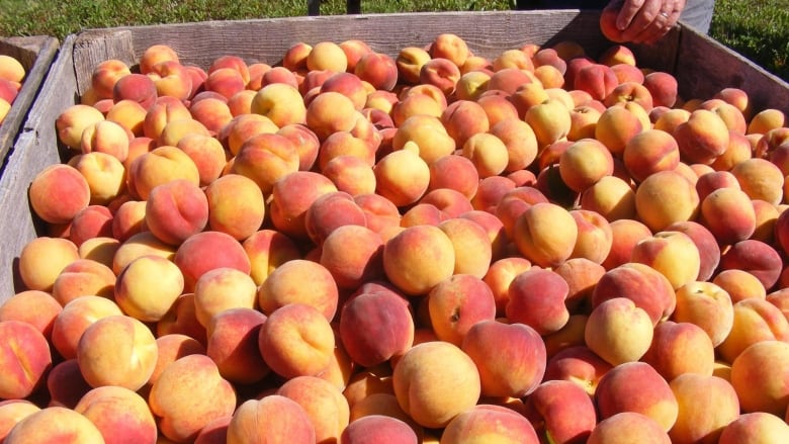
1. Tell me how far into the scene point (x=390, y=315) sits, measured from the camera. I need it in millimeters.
934 mm.
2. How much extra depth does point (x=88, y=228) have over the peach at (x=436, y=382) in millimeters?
231 mm.
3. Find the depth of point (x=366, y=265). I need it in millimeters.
1009 mm.
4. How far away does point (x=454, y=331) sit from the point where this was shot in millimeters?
957 mm.
